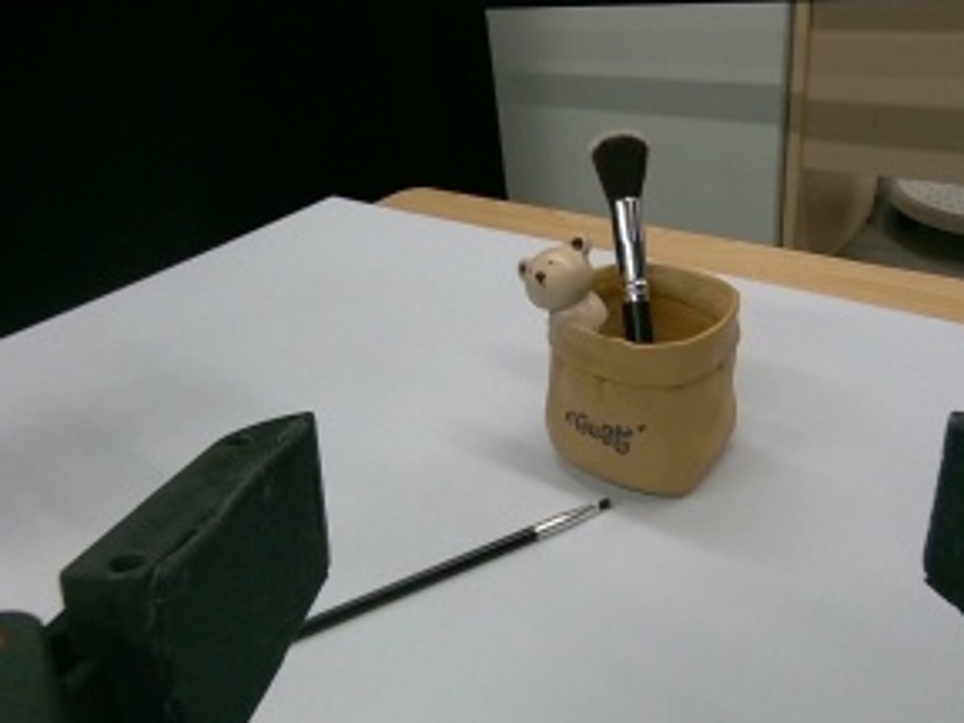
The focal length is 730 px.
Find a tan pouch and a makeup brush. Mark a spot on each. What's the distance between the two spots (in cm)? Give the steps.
Tan pouch: pixel (637, 396), depth ~ 28.1 cm
Makeup brush: pixel (617, 152), depth ~ 31.3 cm
Difference across the image ~ 10.6 cm
Depth difference = 31.3 - 28.1 = 3.2 cm
Distance = sqrt(difference across the image**2 + depth difference**2) = sqrt(10.6**2 + 3.2**2) = 11.1 cm
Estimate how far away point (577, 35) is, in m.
1.55
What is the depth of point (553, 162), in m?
1.74
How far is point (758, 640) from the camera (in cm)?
24.7
